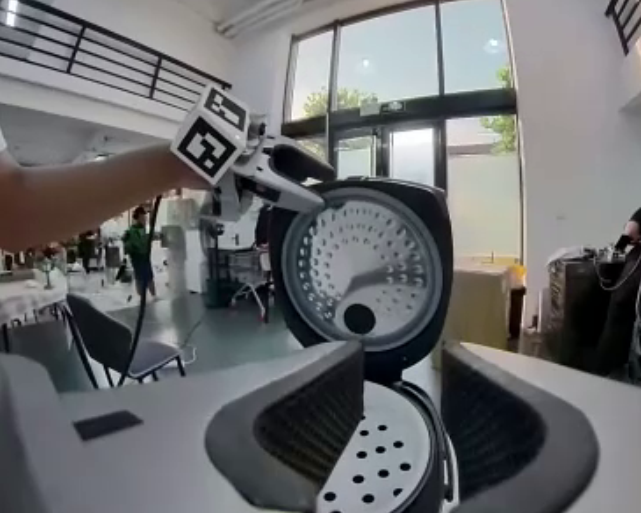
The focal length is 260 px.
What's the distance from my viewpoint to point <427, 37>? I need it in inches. 106.2in
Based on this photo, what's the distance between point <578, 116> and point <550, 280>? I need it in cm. 178.7cm
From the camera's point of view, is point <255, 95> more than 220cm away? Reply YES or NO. YES
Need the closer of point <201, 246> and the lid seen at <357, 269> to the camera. the lid seen at <357, 269>
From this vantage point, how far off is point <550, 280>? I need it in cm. 173.4cm
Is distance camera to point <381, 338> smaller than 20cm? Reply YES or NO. NO
